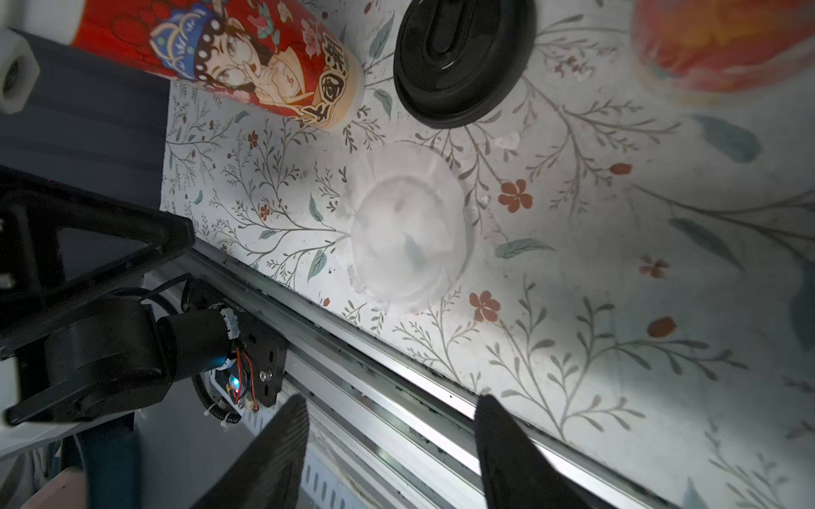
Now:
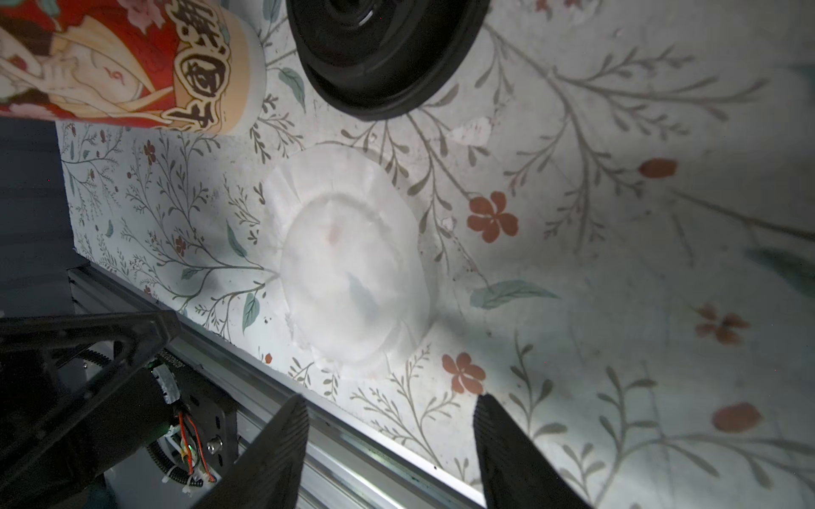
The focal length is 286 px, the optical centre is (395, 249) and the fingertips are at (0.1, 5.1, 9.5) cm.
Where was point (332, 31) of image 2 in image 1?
[425, 70]
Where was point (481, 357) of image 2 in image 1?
[499, 293]
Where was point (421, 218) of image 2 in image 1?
[466, 195]
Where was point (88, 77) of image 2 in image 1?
[278, 80]
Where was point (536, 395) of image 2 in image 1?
[535, 320]
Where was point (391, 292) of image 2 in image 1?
[437, 248]
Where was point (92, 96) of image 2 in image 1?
[274, 91]
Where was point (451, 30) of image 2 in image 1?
[500, 77]
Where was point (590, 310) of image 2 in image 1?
[575, 258]
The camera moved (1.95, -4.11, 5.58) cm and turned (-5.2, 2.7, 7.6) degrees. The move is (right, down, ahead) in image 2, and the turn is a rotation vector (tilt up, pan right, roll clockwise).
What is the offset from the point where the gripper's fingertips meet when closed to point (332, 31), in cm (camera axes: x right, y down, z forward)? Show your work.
Same point in image 1: (425, 70)
Lens distortion: small
Corrected for the turn = (425, 70) rotated by (5.2, -2.7, -7.6) degrees = (386, 30)
Parallax in x = 386 - 332 = 54 px
Pixels from centre = 386 - 395 = -9 px
Depth = (focal length * move right - pixels from centre * move ahead) / parallax = (286 * 1.95 - (-9) * 5.58) / 54 = (557.7 - (-50.22)) / 54 = 607.92 / 54 = 11.3 cm
Right of the camera: about -2.5 cm
Down from the camera: about -8.1 cm
From the fingertips = (right, down, depth) - fingertips = (-2.5, -8.1, 11.3) - (0.1, 5.1, 9.5) = (-2.6, -13.2, 1.8) cm
Would the fingertips close on that exact spot? no
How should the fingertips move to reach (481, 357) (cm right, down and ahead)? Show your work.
Same point in image 1: (499, 293)
Lens distortion: small
Corrected for the turn = (499, 293) rotated by (5.2, -2.7, -7.6) degrees = (486, 253)
Parallax in y = 253 - 357 = -104 px
Pixels from centre = 253 - 249 = 4 px
Depth = (focal length * move down - pixels from centre * move ahead) / parallax = (286 * (-4.11) - 4 * 5.58) / (-104) = (-1175.46 - 22.32) / (-104) = -1197.78 / (-104) = 11.5 cm
Right of the camera: about 3.5 cm
Down from the camera: about 4.0 cm
From the fingertips = (right, down, depth) - fingertips = (3.5, 4.0, 11.5) - (0.1, 5.1, 9.5) = (3.4, -1.1, 2.0) cm
Would the fingertips close on that exact spot? no
